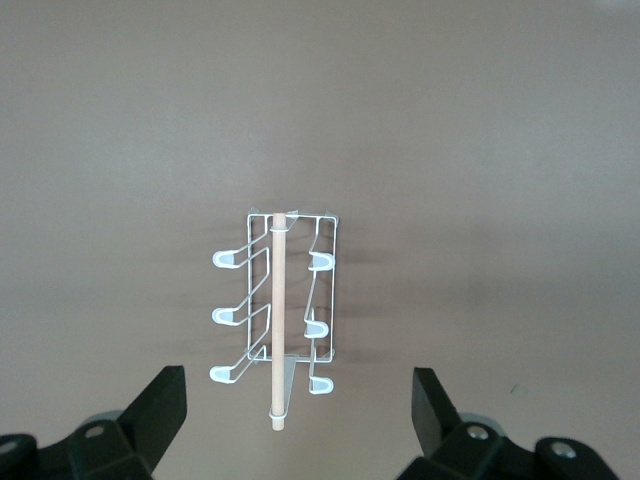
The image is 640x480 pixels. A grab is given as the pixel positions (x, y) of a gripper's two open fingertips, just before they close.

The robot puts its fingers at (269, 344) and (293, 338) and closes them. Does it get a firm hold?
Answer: Yes

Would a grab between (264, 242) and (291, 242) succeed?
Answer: No

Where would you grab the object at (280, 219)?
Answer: [[266, 322], [295, 320]]

